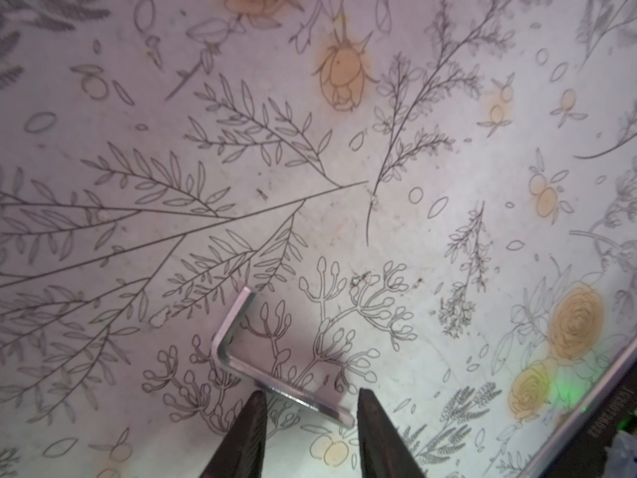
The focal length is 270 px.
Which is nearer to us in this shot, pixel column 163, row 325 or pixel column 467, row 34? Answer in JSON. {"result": "pixel column 163, row 325"}
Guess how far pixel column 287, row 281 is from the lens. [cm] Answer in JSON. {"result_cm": 9.4}
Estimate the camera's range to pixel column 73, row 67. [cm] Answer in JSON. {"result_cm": 7.2}
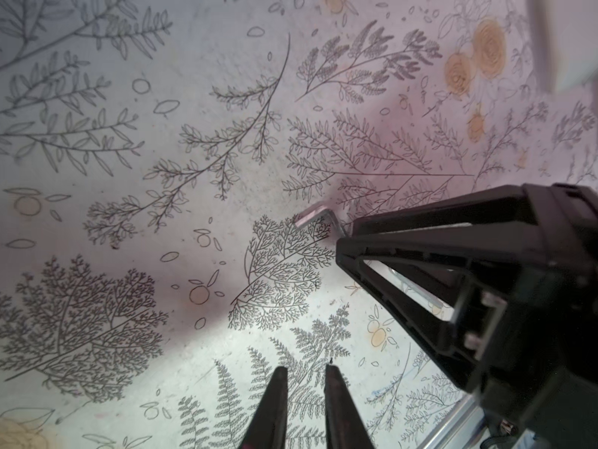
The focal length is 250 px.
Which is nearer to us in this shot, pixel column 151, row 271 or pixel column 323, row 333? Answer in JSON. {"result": "pixel column 151, row 271"}
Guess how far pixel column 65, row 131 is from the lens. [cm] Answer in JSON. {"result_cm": 10.4}
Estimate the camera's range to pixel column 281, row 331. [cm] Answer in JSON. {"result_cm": 14.3}
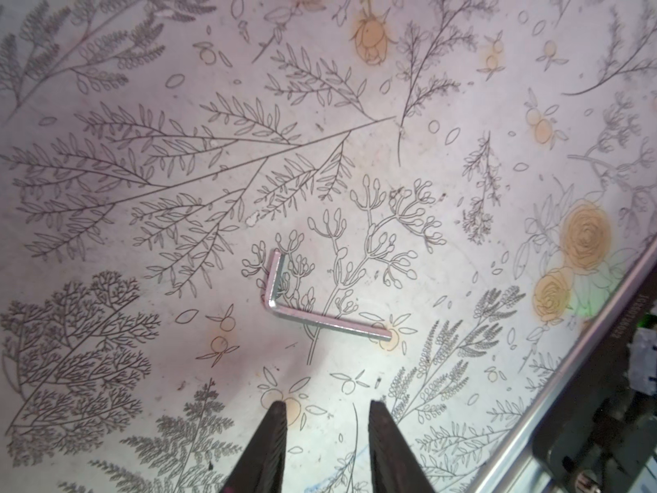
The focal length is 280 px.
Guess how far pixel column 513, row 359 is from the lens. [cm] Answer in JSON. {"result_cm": 15.4}
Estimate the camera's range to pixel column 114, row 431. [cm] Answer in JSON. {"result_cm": 10.9}
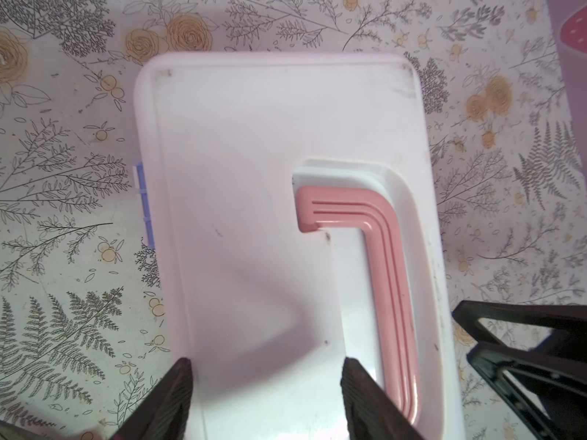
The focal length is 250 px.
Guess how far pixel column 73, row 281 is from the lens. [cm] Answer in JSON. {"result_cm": 18.1}
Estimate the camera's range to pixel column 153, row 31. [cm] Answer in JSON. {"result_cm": 21.0}
